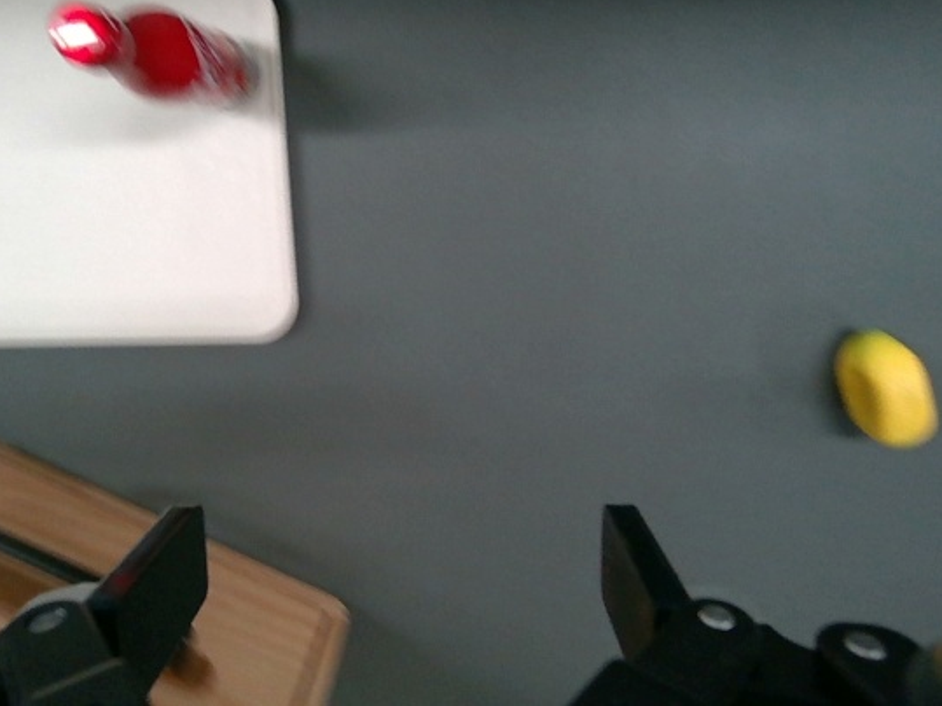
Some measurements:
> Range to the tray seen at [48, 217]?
Somewhere near 49.7 cm.
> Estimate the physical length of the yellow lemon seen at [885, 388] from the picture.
I make the yellow lemon seen at [885, 388] about 8.5 cm.
